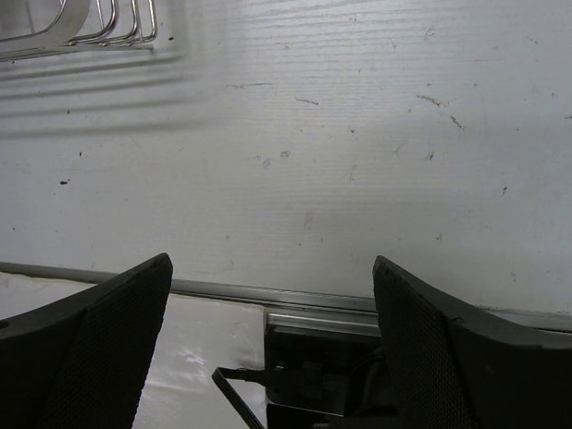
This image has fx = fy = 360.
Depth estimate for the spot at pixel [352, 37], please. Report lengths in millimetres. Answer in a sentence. Measured from the camera, the spot at pixel [352, 37] is 235 mm away.
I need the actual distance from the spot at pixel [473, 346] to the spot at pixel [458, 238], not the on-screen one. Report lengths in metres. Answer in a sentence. The distance of the spot at pixel [473, 346] from the spot at pixel [458, 238] is about 0.196 m.
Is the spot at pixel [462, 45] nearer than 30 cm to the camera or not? yep
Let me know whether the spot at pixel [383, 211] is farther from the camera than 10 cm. yep
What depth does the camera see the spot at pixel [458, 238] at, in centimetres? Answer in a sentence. From where the picture was taken, the spot at pixel [458, 238] is about 24.6 cm away.
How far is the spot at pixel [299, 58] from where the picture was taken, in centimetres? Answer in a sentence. The depth of the spot at pixel [299, 58] is 24.6 cm.
